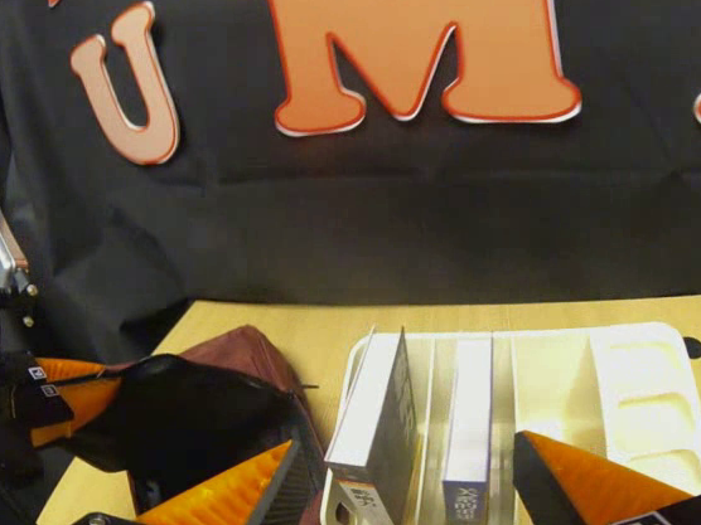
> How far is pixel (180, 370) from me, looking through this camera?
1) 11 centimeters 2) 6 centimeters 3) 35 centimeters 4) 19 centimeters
3)
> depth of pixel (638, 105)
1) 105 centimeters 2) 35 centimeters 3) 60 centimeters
2)
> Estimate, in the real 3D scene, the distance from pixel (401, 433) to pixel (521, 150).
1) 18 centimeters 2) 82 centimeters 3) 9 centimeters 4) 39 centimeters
4)
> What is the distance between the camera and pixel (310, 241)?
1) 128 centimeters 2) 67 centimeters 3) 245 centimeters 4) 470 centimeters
2)
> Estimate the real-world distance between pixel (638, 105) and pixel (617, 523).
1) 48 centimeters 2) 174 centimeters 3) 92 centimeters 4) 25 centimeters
1)
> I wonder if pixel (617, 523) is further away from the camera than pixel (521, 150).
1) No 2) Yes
1)
